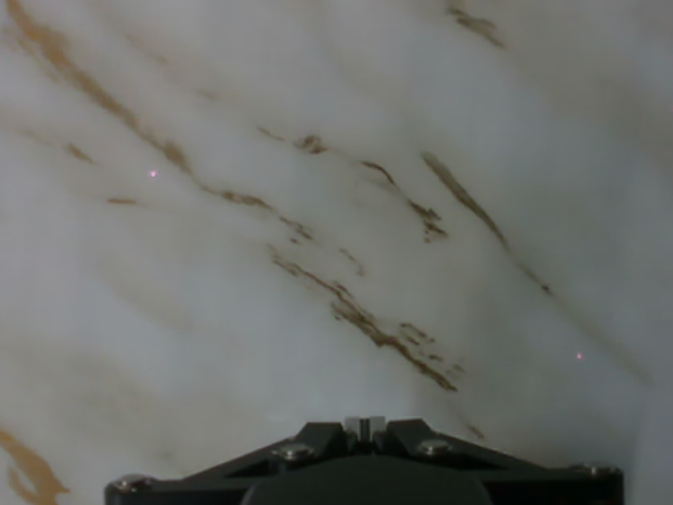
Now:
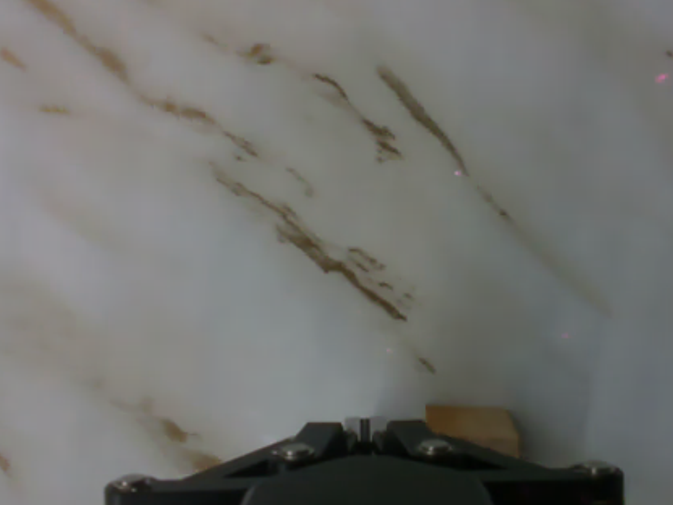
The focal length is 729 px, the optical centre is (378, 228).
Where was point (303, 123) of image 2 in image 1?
[354, 208]
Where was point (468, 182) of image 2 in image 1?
[510, 259]
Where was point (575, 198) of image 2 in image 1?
[611, 272]
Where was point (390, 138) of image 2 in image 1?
[436, 219]
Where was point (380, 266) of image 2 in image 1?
[430, 339]
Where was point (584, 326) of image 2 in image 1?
[623, 392]
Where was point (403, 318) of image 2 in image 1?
[454, 388]
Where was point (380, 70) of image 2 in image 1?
[425, 156]
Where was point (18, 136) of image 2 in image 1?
[88, 226]
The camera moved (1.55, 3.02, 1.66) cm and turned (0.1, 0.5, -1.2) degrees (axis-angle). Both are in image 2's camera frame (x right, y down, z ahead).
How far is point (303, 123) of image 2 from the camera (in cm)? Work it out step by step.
In image 1: (354, 208)
Lens distortion: small
Without the rotation = (354, 208) rotated by (-0.1, -0.5, 1.2) degrees = (348, 209)
Parallax in y = 209 − 123 = 86 px
Pixels from centre = 209 − 228 = -19 px
Depth = (focal length × move down − pixels from centre × move ahead) ÷ parallax = (729 × 3.02 − (-19) × 1.66) ÷ 86 = (2201.58 − (-31.54)) ÷ 86 = 2233.12 ÷ 86 = 26.0 cm
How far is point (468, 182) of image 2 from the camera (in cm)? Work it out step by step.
In image 1: (510, 259)
Lens distortion: small
Without the rotation = (510, 259) rotated by (-0.1, -0.5, 1.2) degrees = (503, 263)
Parallax in y = 263 − 182 = 81 px
Pixels from centre = 263 − 228 = 35 px
Depth = (focal length × move down − pixels from centre × move ahead) ÷ parallax = (729 × 3.02 − 35 × 1.66) ÷ 81 = (2201.58 − 58.1) ÷ 81 = 2143.48 ÷ 81 = 26.5 cm
